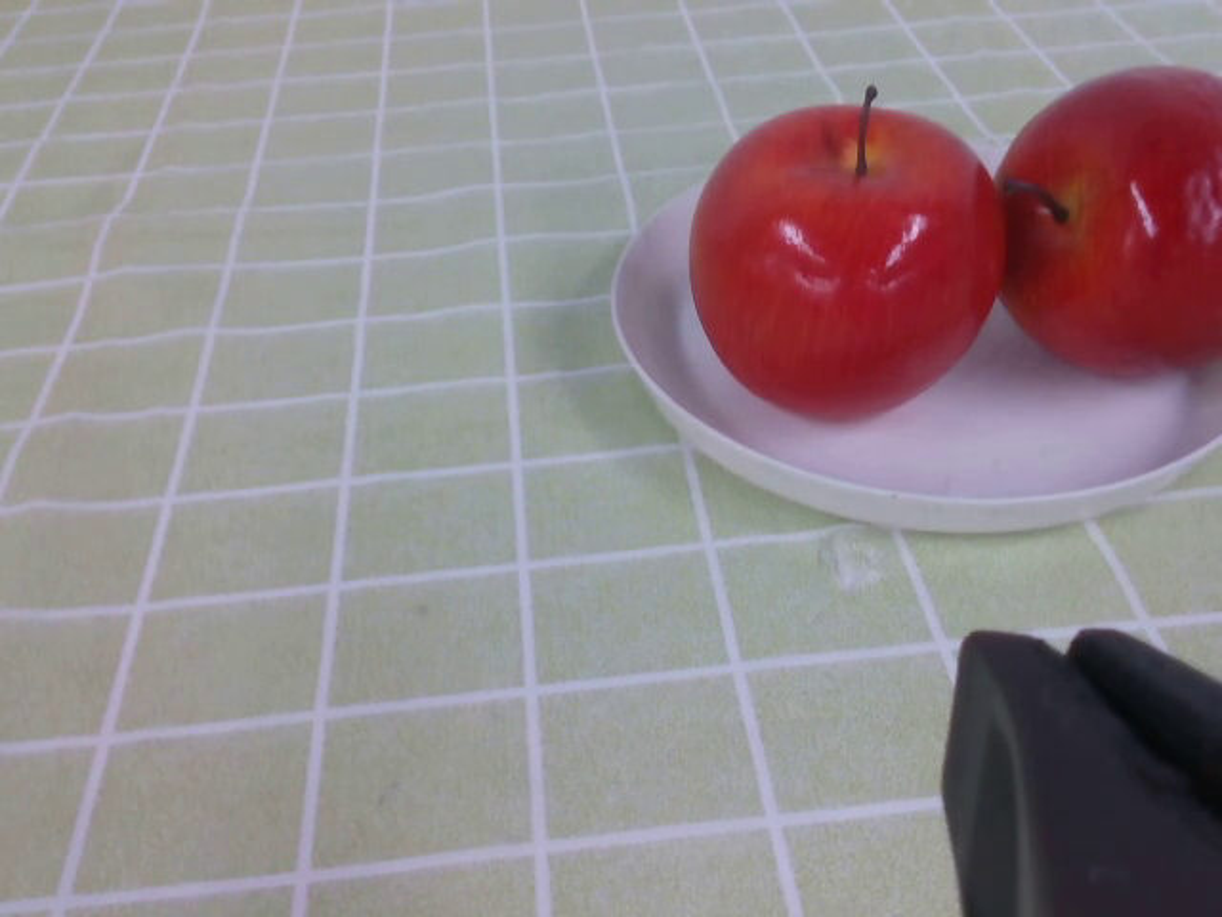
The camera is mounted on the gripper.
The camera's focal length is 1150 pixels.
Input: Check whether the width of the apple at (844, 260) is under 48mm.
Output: Nope
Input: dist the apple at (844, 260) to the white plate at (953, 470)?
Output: 6.8cm
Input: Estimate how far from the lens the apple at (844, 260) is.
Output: 27.6cm
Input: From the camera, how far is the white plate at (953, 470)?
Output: 30.5cm
